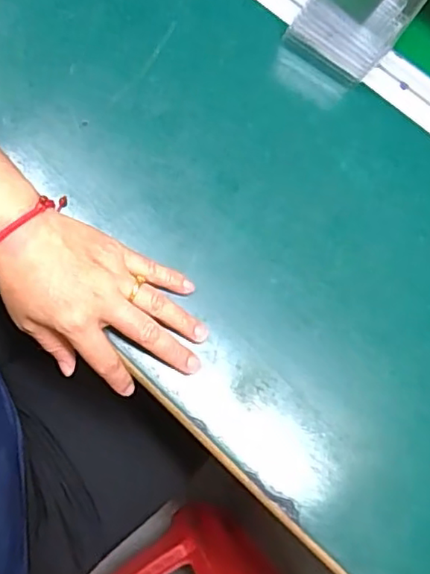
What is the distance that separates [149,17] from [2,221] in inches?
8.62

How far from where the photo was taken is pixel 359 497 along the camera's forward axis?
1.422ft

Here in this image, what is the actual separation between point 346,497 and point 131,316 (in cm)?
18.8

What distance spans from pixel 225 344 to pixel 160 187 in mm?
126

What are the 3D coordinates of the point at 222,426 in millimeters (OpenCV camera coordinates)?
(2, 95, 431)

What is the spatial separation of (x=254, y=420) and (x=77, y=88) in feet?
0.93

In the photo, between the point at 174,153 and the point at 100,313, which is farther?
the point at 174,153

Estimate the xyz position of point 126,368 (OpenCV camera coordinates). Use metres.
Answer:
(-0.064, 0.056, 0.419)

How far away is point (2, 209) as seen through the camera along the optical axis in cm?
36.9

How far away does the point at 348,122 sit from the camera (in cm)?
47.5

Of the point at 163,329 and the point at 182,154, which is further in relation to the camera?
the point at 182,154

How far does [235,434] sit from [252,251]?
129 millimetres

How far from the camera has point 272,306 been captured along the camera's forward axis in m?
0.44

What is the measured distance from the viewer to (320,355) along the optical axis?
439mm

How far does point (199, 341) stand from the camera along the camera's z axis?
42.4 centimetres

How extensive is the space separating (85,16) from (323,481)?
393mm

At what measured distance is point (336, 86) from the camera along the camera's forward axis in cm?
47.7

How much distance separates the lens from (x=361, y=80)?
47.7cm

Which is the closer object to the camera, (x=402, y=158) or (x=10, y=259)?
(x=10, y=259)

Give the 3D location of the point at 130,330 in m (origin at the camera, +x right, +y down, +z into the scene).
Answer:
(-0.058, 0.028, 0.395)

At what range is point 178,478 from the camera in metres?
0.56
